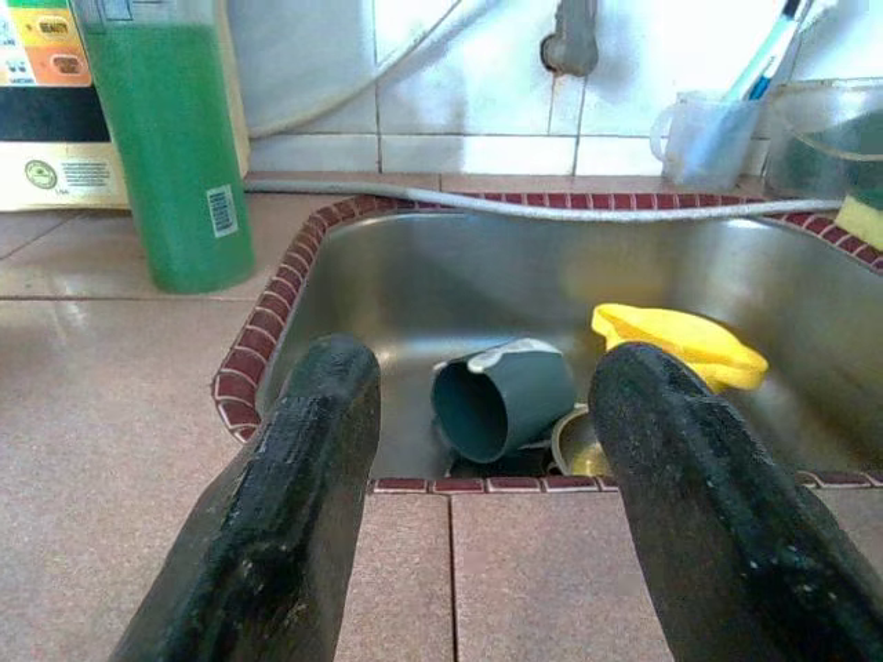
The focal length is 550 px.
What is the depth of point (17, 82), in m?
0.33
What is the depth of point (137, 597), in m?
0.16
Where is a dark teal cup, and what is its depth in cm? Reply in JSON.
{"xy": [497, 400], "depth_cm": 41.8}
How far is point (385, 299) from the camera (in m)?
0.49
